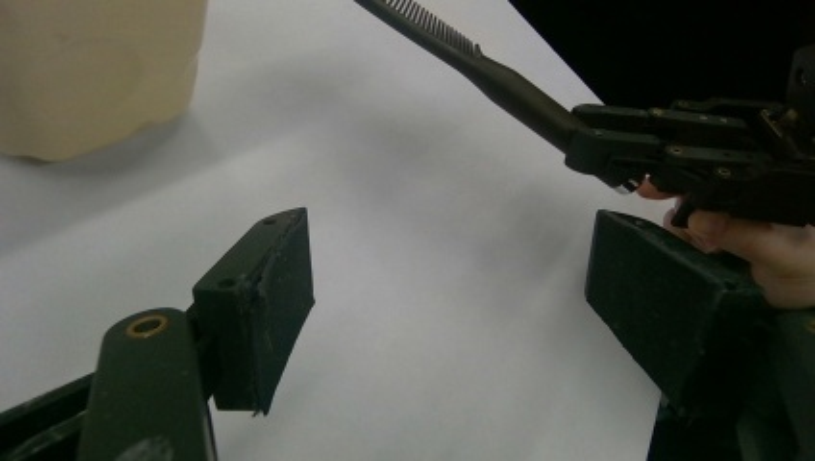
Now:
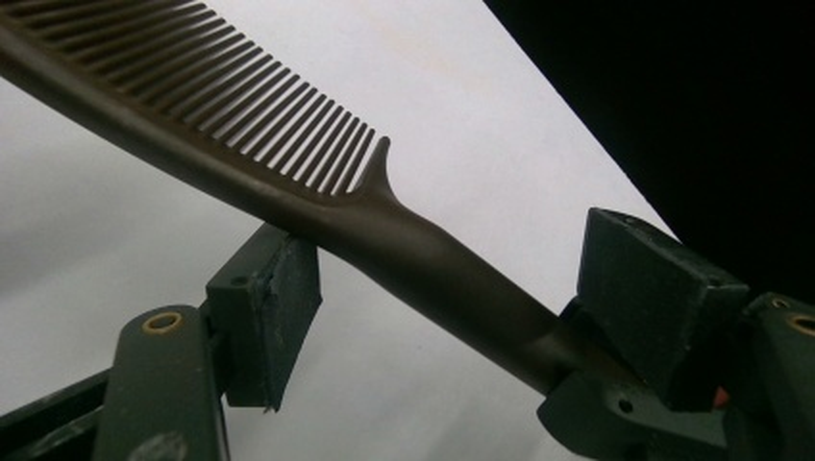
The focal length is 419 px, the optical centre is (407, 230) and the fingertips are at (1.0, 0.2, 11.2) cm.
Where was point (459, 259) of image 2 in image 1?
[522, 84]
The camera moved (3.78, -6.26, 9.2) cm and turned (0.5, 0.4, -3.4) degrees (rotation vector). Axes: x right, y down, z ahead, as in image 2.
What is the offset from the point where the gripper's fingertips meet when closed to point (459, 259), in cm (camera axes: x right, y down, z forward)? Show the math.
Same point in image 1: (522, 84)
Lens distortion: small
Without the rotation = (522, 84) rotated by (-0.5, -0.4, 3.4) degrees = (527, 95)
Disparity in y = 95 − 259 = -164 px
Pixels from centre = 95 − 230 = -135 px
Depth = (focal length × move down − pixels from centre × move ahead) / disparity = (419 × (-6.26) − (-135) × 9.2) / (-164) = (-2622.94 − (-1242)) / (-164) = -1380.94 / (-164) = 8.4 cm
Right of the camera = (x − centre x) × depth / focal length = (459 − 407) × 8.4 / 419 = 1.0 cm
Down from the camera = (y − centre y) × depth / focal length = (259 − 230) × 8.4 / 419 = 0.6 cm
From the fingertips = (right, down, depth) − fingertips = (1.0, 0.6, 8.4) − (1.0, 0.2, 11.2) = (0.0, 0.4, -2.8) cm
Between the fingers? maybe
